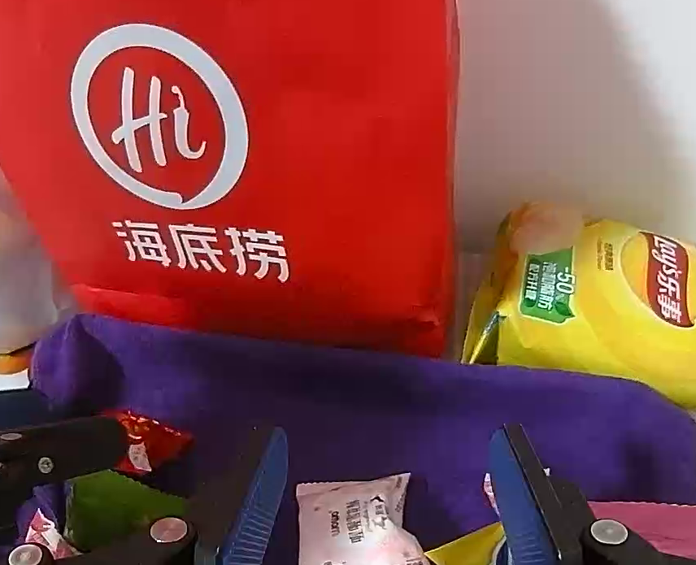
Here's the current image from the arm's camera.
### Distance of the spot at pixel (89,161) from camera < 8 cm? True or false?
false

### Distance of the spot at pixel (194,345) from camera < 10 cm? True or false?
false

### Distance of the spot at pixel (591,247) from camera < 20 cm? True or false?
false

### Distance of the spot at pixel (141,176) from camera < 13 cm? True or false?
false

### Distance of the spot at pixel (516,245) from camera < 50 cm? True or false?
true

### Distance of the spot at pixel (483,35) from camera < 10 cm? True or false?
false

